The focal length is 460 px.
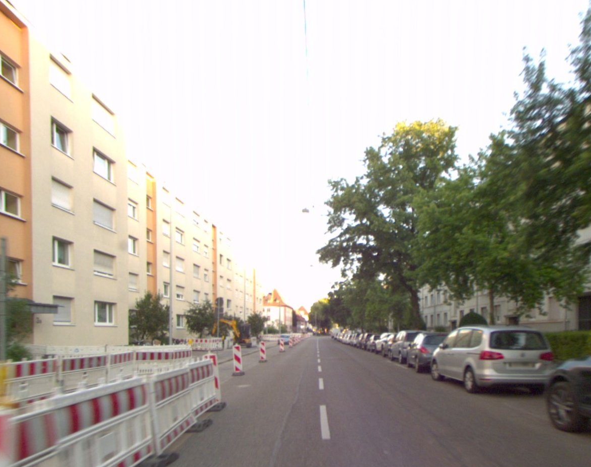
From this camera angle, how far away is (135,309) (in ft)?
115

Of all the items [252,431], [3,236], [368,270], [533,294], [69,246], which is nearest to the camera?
[252,431]

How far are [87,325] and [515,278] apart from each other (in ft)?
71.6

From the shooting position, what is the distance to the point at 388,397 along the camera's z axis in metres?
10.7

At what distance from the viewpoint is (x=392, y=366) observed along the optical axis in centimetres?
1981

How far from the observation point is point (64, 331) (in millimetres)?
21970

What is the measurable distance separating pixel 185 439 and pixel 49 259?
702 inches

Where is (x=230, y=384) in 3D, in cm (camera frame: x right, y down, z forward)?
(-226, 521, 1541)

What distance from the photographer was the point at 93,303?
81.6 feet

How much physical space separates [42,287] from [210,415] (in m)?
15.3

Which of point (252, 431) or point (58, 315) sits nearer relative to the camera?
point (252, 431)

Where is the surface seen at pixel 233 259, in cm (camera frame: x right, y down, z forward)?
(-854, 381, 6553)

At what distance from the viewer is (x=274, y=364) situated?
80.0ft

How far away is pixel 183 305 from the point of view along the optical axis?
45012 mm

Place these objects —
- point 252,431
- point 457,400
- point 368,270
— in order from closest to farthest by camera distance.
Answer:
point 252,431 → point 457,400 → point 368,270

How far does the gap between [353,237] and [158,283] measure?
17.3 metres

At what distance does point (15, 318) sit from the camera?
15.0 m

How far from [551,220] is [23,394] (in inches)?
528

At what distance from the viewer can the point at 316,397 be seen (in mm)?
11004

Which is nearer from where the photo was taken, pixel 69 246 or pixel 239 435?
pixel 239 435

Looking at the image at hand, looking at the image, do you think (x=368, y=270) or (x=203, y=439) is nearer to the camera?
(x=203, y=439)

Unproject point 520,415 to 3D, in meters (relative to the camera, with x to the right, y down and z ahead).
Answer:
(4.38, 3.46, 8.13)

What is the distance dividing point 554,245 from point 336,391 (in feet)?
26.2
